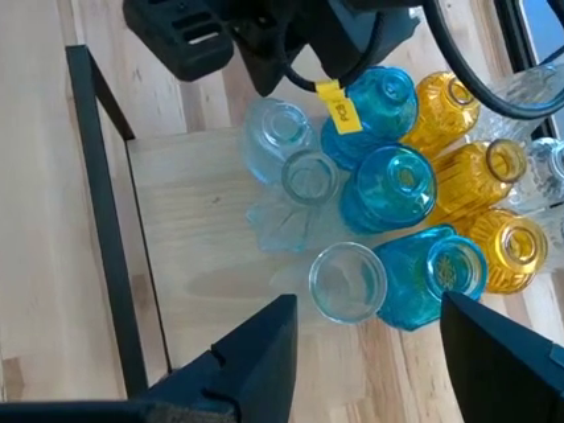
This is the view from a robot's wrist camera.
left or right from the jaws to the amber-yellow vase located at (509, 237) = right
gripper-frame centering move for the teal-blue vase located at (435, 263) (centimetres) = 5.8 to the right; 5.9 down
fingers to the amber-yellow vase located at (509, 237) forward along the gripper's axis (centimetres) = 21.7
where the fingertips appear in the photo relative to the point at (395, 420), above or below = above
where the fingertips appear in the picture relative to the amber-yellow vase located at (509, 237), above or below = below
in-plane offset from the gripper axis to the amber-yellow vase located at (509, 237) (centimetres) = 12.8 to the right; 6.1 down
